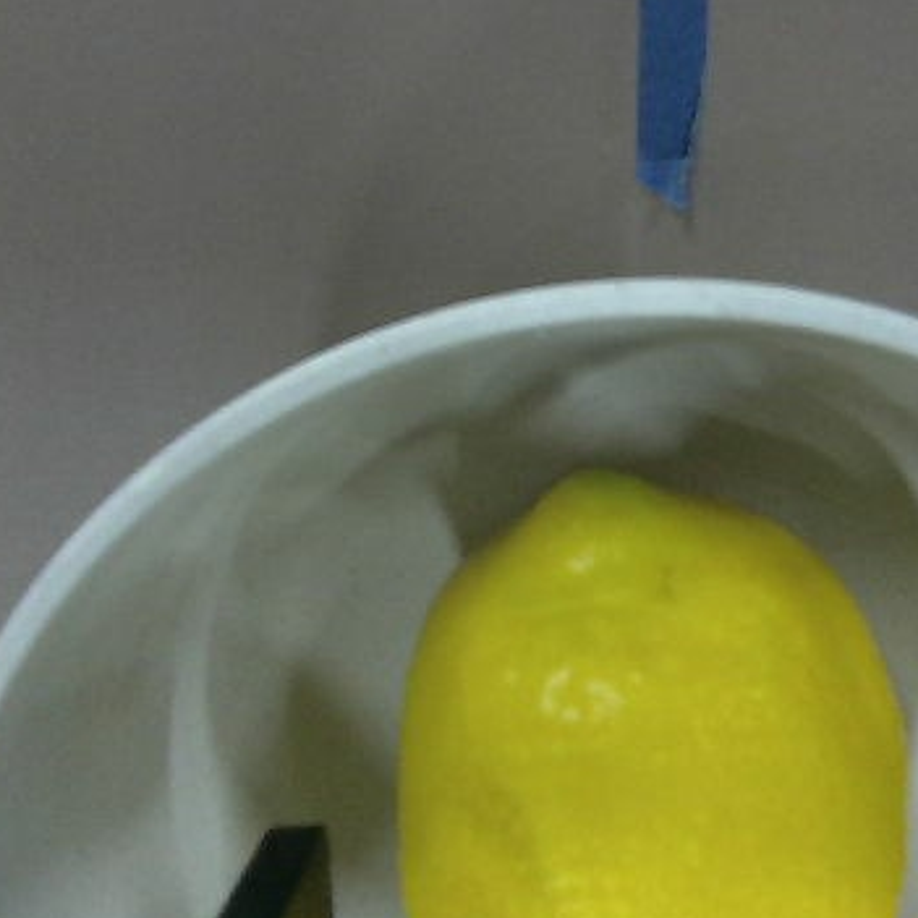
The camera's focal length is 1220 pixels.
Input: Please find the distance between the lemon and the gripper's fingertips. Reply in plain English.
Output: The fingertips are 2.5 cm from the lemon.
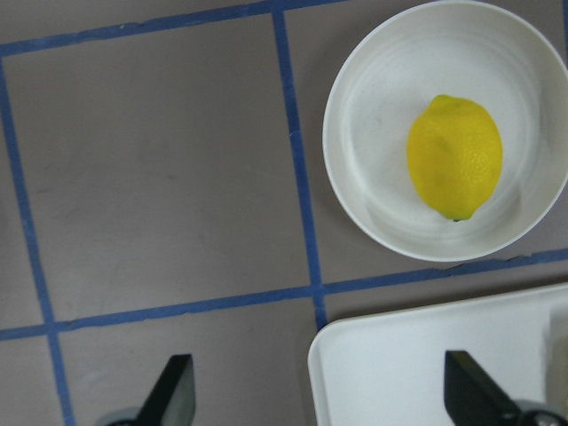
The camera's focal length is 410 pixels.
Input: Please find the distance between the bowl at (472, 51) and the gripper's fingertips. Reply in plain English.
Output: The fingertips are 28.7 cm from the bowl.
